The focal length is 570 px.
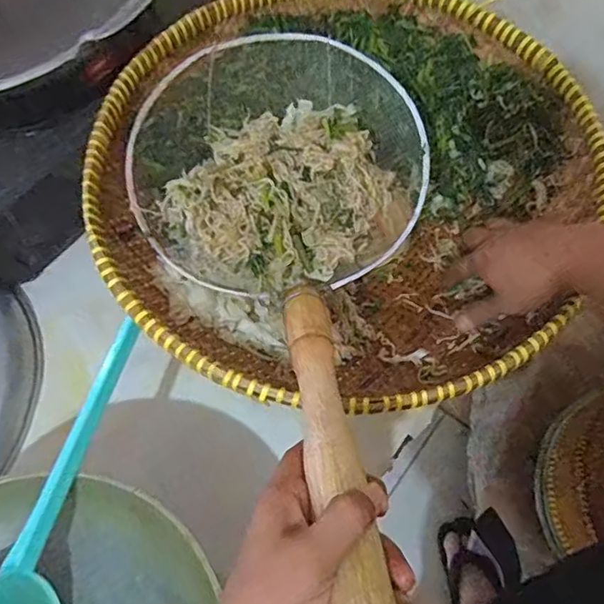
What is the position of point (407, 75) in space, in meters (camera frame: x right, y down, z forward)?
(0.115, -0.243, 0.593)

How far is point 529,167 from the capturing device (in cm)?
54.3

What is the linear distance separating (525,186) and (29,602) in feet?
1.790

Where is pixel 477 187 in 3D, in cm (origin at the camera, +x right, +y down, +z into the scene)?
(18.1, -11.7, 56.3)

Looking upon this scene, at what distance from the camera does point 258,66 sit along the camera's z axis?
57.9 cm

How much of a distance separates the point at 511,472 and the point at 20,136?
37.29 inches

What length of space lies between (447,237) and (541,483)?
57.8cm

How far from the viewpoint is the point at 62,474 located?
0.464 meters

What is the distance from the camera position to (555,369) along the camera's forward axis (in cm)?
108.6

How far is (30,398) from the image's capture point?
65.2 centimetres

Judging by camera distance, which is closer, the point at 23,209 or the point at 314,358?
the point at 314,358

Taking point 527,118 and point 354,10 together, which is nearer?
point 527,118

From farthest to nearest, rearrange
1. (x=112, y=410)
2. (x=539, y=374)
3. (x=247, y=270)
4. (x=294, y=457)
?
1. (x=539, y=374)
2. (x=112, y=410)
3. (x=247, y=270)
4. (x=294, y=457)

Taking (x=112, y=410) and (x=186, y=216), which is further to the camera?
(x=112, y=410)

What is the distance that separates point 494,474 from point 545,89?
2.443 ft

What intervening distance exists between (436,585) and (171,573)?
0.840m

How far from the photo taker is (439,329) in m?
0.501

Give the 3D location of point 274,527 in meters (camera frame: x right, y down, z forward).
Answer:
(-0.012, 0.109, 0.281)

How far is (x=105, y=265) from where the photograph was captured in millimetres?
446

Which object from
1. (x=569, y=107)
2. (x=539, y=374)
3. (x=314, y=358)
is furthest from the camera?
(x=539, y=374)

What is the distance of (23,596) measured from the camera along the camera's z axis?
1.434 ft

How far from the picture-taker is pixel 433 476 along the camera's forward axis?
120.5 cm

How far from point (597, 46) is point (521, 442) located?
0.718 m
